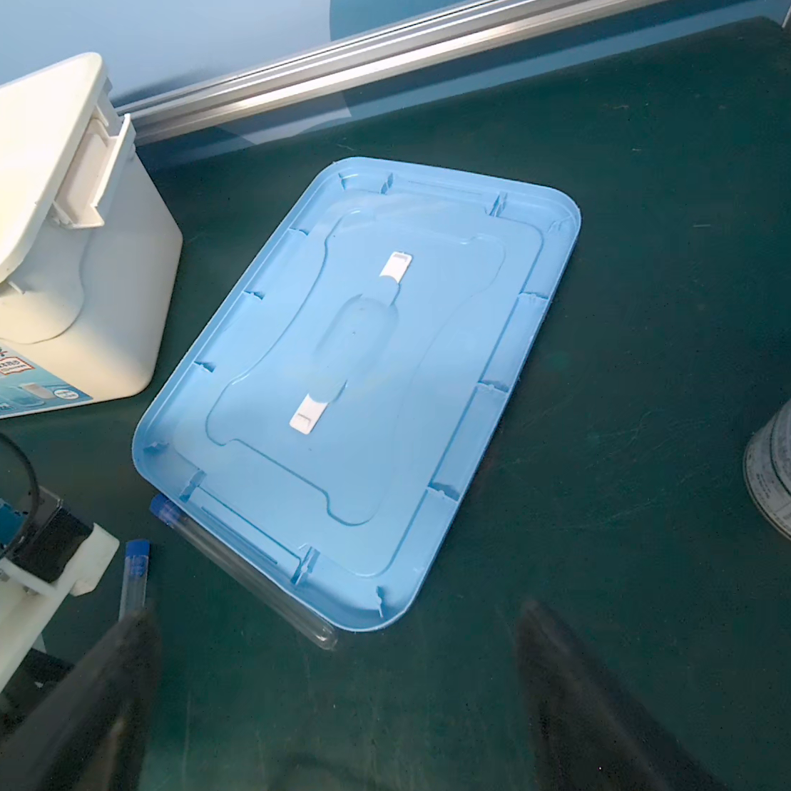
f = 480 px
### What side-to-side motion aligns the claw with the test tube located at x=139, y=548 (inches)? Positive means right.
-5.2

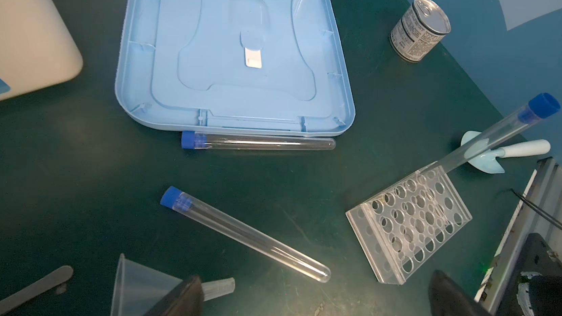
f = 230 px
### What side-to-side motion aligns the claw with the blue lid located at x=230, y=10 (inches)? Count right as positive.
-4.1

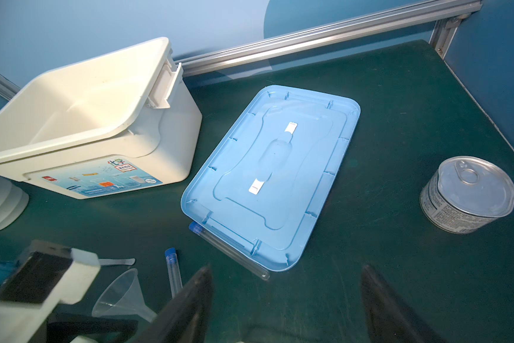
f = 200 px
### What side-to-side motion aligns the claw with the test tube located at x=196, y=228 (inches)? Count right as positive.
-5.6

